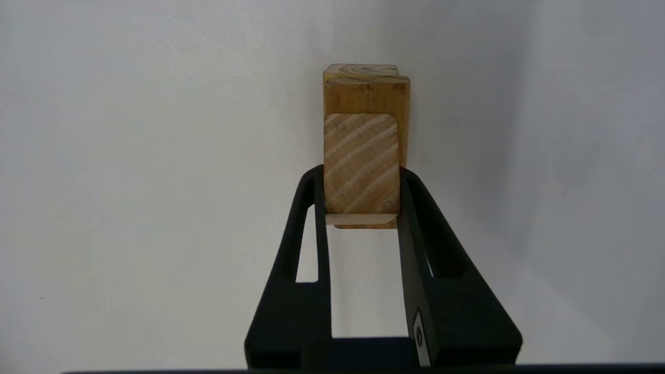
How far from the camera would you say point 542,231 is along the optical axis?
179 mm

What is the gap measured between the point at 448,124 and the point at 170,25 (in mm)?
137

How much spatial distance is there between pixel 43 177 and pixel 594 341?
0.36 metres

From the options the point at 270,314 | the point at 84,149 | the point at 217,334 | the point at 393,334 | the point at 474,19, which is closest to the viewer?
the point at 270,314

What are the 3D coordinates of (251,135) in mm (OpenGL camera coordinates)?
(-44, 29, -174)

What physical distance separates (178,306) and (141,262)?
44 millimetres

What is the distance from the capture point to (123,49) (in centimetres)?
16.0

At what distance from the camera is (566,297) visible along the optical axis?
198mm

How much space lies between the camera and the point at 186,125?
0.575ft

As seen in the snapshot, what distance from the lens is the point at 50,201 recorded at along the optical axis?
21.2 centimetres

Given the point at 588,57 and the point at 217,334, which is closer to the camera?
the point at 588,57

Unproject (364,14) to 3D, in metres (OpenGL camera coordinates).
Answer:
(0.011, 0.075, -0.141)

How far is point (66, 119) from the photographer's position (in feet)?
0.60

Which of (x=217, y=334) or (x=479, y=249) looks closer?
(x=479, y=249)

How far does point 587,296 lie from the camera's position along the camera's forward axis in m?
0.20

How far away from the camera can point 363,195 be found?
98 millimetres

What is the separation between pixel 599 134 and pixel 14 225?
1.150 ft

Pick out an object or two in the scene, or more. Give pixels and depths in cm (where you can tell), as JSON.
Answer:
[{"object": "arched building block", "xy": [361, 68]}, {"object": "flat rectangular building block", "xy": [367, 93], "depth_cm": 9.9}, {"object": "small tan triangular building block", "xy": [361, 161], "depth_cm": 9.8}]
